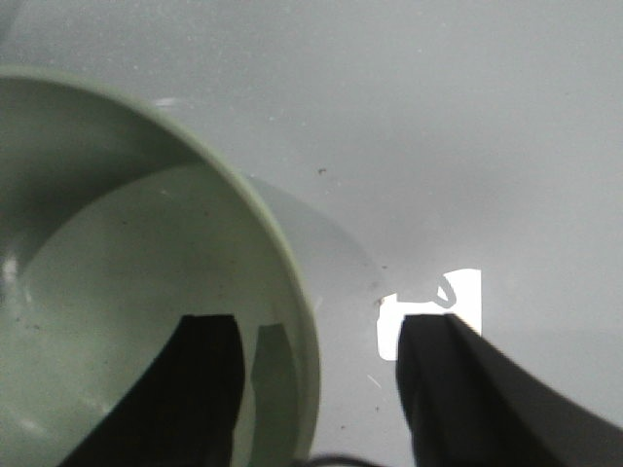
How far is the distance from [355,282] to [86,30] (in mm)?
120

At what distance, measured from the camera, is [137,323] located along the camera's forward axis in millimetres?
168

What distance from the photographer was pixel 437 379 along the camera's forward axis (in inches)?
3.41

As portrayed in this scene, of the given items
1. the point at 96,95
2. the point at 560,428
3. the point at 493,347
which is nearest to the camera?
the point at 560,428

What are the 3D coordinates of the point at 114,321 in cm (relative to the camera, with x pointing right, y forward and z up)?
(-6.8, 16.8, -3.5)

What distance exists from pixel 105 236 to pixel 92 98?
1.78 inches

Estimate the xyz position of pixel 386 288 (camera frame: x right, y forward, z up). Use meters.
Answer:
(0.027, 0.166, -0.023)

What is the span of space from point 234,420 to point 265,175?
3.19 inches

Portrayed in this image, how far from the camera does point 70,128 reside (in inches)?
6.00

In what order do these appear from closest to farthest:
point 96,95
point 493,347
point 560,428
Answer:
point 560,428, point 493,347, point 96,95

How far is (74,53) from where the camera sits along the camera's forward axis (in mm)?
156

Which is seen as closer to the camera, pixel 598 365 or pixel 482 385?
pixel 482 385

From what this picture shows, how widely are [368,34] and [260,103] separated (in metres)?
0.040

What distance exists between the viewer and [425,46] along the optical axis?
0.151 metres

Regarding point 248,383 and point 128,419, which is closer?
point 128,419

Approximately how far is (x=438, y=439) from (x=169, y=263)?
0.365 ft

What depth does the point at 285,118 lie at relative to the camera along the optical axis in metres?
0.157

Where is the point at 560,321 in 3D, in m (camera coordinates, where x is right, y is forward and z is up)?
(0.086, 0.165, -0.034)

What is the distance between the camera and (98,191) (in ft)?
0.526

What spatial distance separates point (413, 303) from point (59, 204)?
0.124 m

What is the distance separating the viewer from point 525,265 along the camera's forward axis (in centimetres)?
16.2

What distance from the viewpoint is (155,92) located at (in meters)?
0.157

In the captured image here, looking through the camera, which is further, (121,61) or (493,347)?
(121,61)
